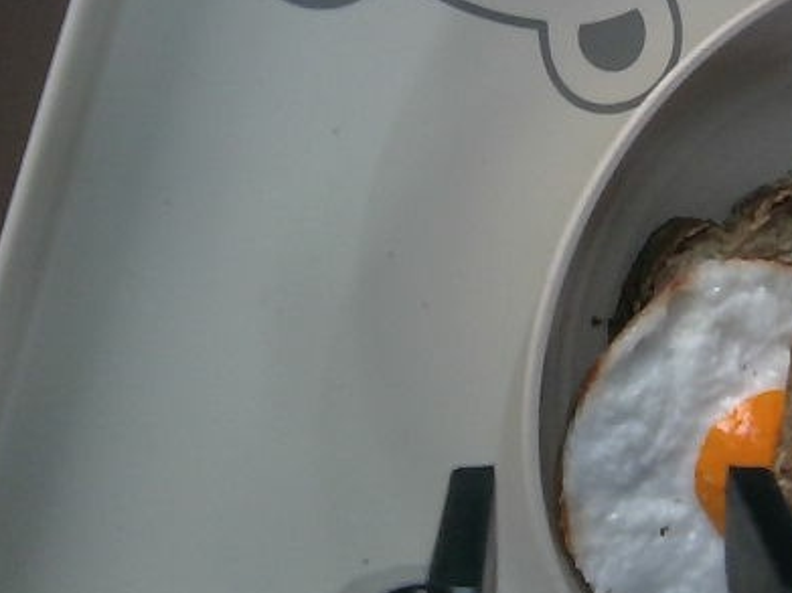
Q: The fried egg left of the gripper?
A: Nope.
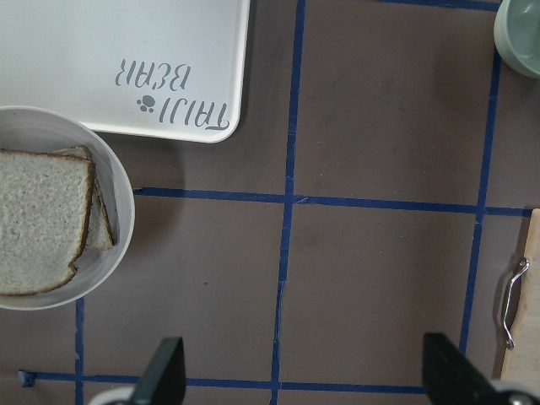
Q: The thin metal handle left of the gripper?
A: Nope.
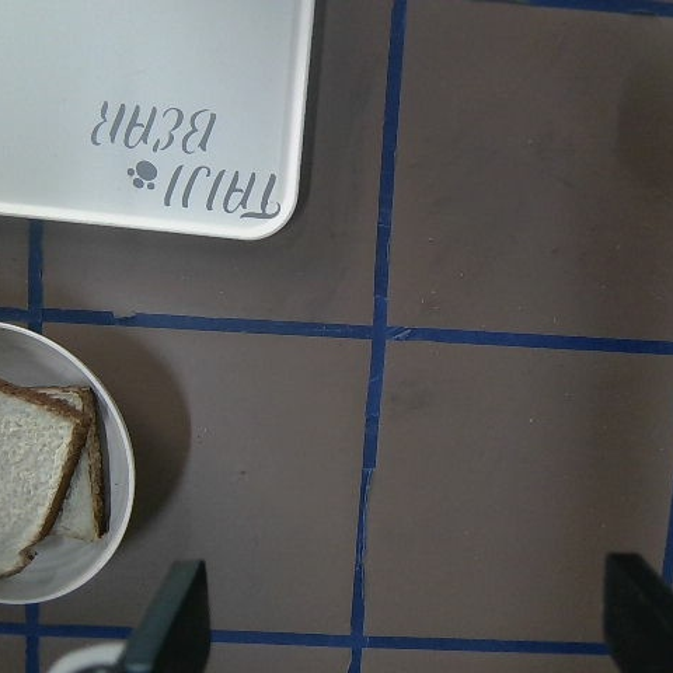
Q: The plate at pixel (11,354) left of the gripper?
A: Yep.
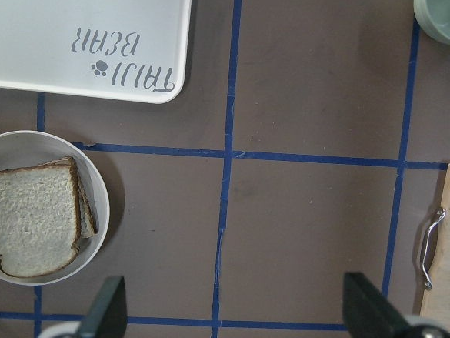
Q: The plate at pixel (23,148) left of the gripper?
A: Yep.
